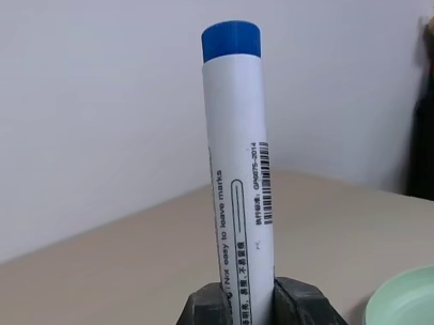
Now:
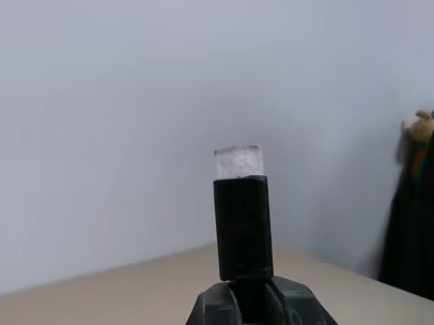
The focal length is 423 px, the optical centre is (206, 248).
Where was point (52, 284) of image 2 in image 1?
[70, 239]
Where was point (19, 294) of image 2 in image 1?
[39, 252]
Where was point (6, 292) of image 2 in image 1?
[26, 251]
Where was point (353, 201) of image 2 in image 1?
[371, 114]
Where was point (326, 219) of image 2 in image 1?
[343, 138]
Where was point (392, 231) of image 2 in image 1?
[417, 142]
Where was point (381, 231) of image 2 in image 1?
[404, 143]
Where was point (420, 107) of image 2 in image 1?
out of view
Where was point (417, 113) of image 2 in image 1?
out of view
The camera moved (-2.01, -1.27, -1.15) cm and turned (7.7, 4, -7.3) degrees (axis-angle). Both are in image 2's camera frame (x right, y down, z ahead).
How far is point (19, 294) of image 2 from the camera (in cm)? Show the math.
Same point in image 1: (39, 252)
Lens distortion: small
Corrected for the turn = (39, 252) rotated by (-7.7, -4, 7.3) degrees = (0, 286)
Parallax in x = 0 - 19 = -19 px
Pixels from centre = 0 - 206 = -206 px
Depth = (focal length * move right - pixels from centre * move ahead) / parallax = (423 * (-2.01) - (-206) * (-1.15)) / (-19) = (-850.23 - 236.9) / (-19) = -1087.13 / (-19) = 57.2 cm
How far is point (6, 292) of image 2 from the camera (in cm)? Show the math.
Same point in image 1: (26, 251)
Lens distortion: small
Corrected for the turn = (26, 251) rotated by (-7.7, -4, 7.3) degrees = (-14, 283)
Parallax in x = -14 - 6 = -20 px
Pixels from centre = -14 - 206 = -220 px
Depth = (focal length * move right - pixels from centre * move ahead) / parallax = (423 * (-2.01) - (-220) * (-1.15)) / (-20) = (-850.23 - 253) / (-20) = -1103.23 / (-20) = 55.2 cm
